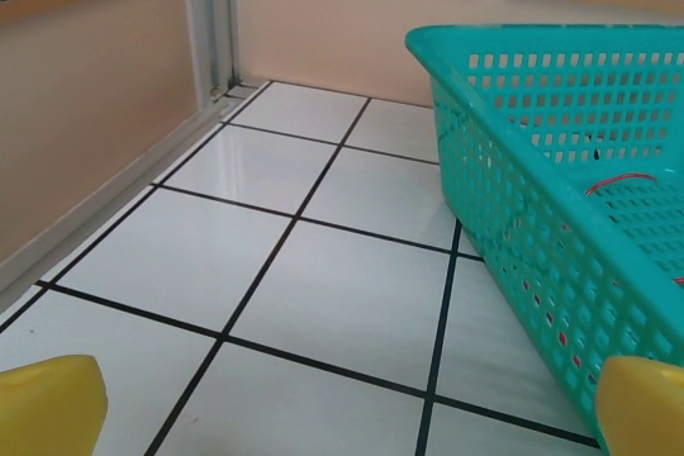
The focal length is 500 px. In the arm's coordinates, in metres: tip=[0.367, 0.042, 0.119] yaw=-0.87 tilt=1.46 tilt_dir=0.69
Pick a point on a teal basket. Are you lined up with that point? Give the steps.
Teal basket: pixel (550, 112)
Going straight down, the gripper lands: below the picture
Gap right in the picture: about 0.149 m
Gap up in the picture: about 0.271 m
Picture right, in the arm's axes = (cos(yaw), sin(yaw)) = (cos(-0.87), sin(-0.87)) = (0.645, -0.764)
Picture up, in the arm's axes = (-sin(yaw), cos(yaw)) = (0.764, 0.645)
Move = gap right * picture right + gap up * picture up = 0.149 * (0.645, -0.764) + 0.271 * (0.764, 0.645) = (0.303, 0.061) m
Goal = tip + move = (0.367, 0.042) + (0.303, 0.061) = (0.670, 0.103) m
Length of the move = sqrt(0.303^2 + 0.061^2) = 0.309 m
Lined up (within 0.02 m)? 0.309 >= 0.02, so no
